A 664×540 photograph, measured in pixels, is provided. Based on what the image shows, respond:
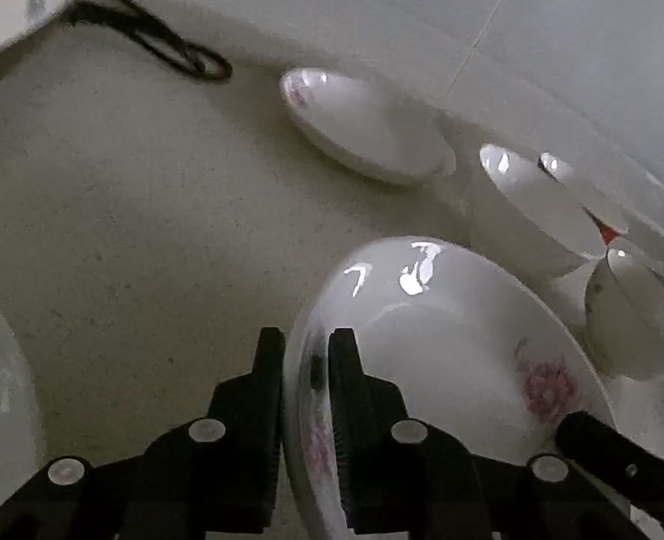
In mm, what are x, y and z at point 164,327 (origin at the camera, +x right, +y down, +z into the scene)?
(-62, 23, 164)

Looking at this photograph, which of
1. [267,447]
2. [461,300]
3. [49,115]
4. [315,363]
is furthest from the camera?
[49,115]

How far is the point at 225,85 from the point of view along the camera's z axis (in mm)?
329

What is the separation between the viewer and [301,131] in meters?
0.326

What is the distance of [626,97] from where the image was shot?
1.329ft

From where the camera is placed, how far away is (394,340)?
160 mm

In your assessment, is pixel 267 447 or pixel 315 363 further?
pixel 315 363

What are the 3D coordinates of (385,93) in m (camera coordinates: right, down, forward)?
(0.050, -0.159, 0.394)

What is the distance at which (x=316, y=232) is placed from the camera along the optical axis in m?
0.249

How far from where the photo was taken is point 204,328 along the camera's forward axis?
0.172 meters

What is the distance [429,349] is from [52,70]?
11.09 inches

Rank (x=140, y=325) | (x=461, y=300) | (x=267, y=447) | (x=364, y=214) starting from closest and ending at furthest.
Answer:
(x=267, y=447), (x=140, y=325), (x=461, y=300), (x=364, y=214)

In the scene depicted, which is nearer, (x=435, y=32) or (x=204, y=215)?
(x=204, y=215)

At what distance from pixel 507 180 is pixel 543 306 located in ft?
0.507

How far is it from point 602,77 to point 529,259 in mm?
284

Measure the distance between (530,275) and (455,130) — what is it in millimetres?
202

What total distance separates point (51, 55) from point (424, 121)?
30.6 centimetres

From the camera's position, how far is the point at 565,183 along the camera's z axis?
385 mm

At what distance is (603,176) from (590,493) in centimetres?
51.0

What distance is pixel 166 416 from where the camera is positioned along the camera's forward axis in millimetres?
140

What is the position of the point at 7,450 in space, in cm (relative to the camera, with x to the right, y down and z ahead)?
(-8.8, 5.4, 9.8)

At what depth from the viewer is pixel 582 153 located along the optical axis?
45.0cm

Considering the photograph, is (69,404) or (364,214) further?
(364,214)
